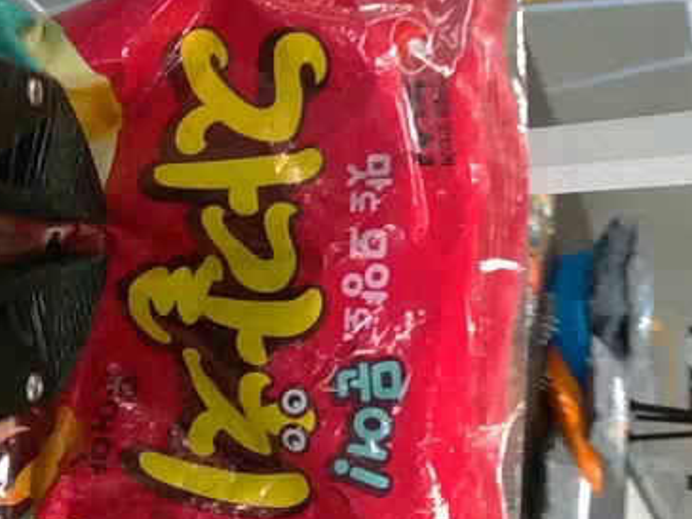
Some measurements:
Next: the spot at pixel (603, 316) or the spot at pixel (352, 232), which is closer to the camera?
Answer:
the spot at pixel (352, 232)
What's the z-distance of the spot at pixel (94, 57) from the camera (inches)?
Answer:
6.6 inches
Estimate depth: the spot at pixel (185, 337). [inches]
Answer:
6.5 inches
From the camera's point of view, is the spot at pixel (618, 310) or the spot at pixel (191, 135) farther away?
Answer:
the spot at pixel (618, 310)
depth from camera for the spot at pixel (544, 329)
[inches]
Answer:
49.8 inches
